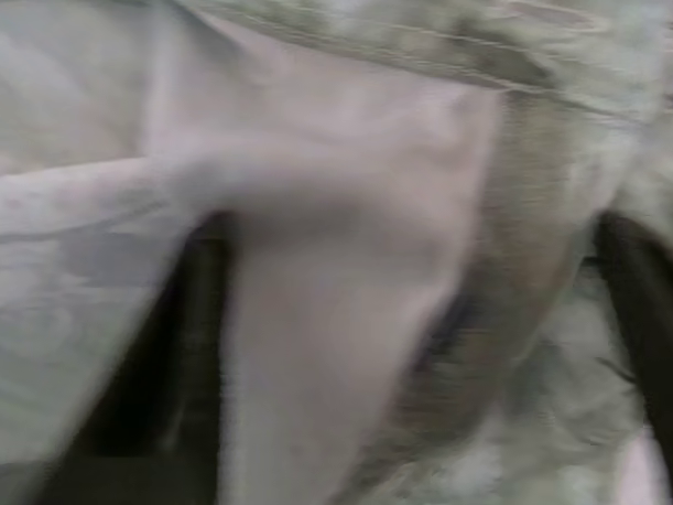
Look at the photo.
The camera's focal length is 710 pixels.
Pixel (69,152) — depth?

Approximately 139 millimeters.

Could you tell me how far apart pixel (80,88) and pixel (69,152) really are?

Approximately 12 millimeters.

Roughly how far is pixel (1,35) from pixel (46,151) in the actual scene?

Approximately 24 millimeters.

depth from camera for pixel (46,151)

Approximately 140 millimeters.

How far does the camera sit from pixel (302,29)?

Approximately 140 millimeters.

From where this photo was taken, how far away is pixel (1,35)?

Approximately 140 millimeters.

